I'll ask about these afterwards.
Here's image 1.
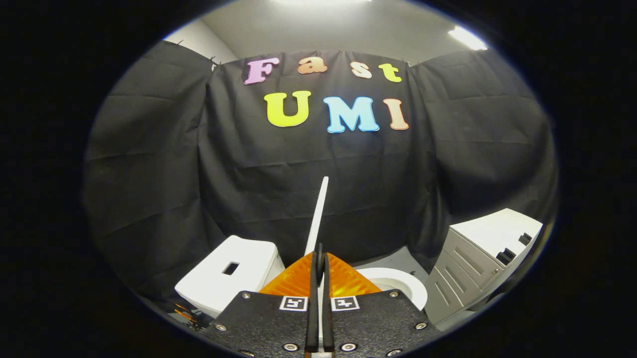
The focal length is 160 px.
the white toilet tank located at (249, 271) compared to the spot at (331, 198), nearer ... The white toilet tank located at (249, 271)
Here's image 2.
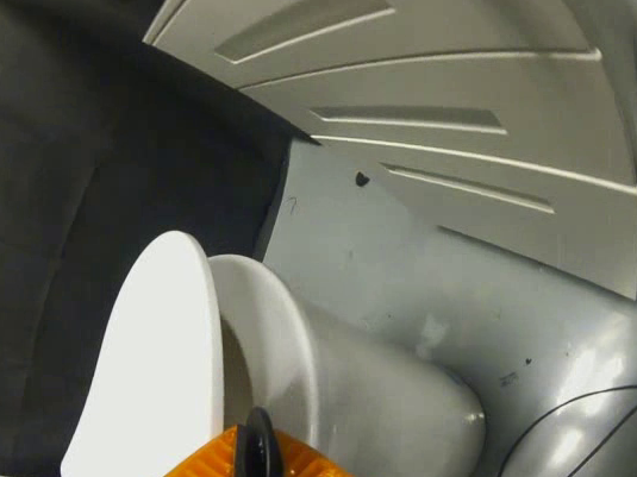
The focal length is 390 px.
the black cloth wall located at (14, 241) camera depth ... 69.7 centimetres
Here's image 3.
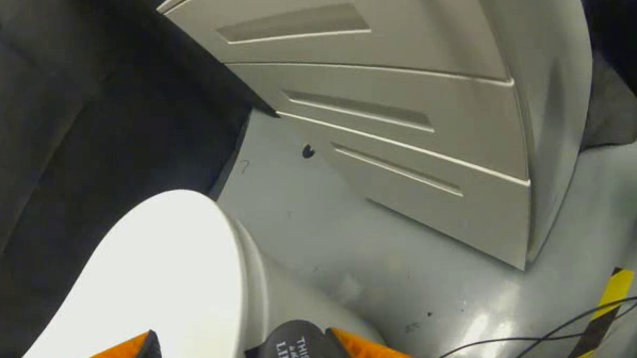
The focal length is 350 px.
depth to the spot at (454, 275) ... 50.4 centimetres
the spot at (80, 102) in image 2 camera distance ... 75.2 centimetres
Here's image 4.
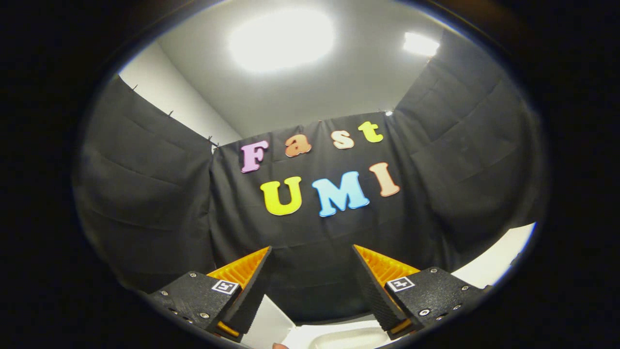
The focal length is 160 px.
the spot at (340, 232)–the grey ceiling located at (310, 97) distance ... 255.7 centimetres
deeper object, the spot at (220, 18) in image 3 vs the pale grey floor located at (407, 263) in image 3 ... The pale grey floor located at (407, 263) in image 3
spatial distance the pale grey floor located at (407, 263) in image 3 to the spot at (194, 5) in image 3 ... 51.6 centimetres
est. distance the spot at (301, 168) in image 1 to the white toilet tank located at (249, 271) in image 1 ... 76.9 centimetres
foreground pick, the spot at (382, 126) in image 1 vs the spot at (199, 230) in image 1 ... The spot at (199, 230) in image 1
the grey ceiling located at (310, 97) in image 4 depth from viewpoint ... 243.6 centimetres
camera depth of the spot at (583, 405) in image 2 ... 34.4 centimetres
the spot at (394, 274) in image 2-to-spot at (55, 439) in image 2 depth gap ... 12.2 centimetres
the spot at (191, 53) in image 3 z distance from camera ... 94.4 centimetres
